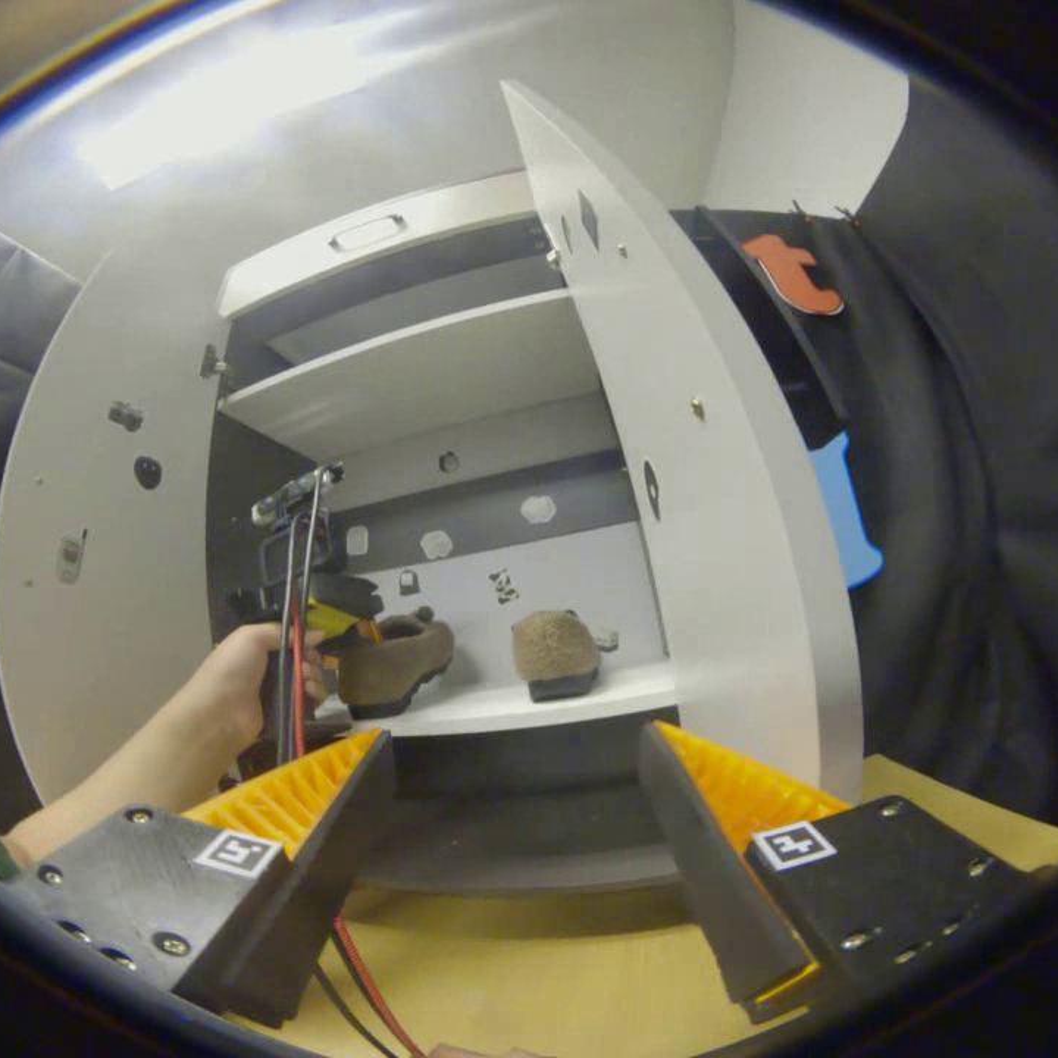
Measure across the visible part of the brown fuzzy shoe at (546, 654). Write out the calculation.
Real size ≈ 7.2 cm
Edges: (514, 660), (598, 646)
Apparent size = √((598 − 514)² + (660 − 646)²) = 85 px
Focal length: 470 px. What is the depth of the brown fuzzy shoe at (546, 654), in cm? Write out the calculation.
Distance = focal length × real size / apparent size = 470 × 7.2 / 85 = 39.8 cm
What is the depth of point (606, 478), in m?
0.650
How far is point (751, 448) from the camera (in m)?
0.121
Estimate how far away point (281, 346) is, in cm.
64.0
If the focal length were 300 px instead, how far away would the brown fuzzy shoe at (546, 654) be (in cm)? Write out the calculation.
Distance = focal length × real size / apparent size = 300 × 7.2 / 85 = 25.4 cm
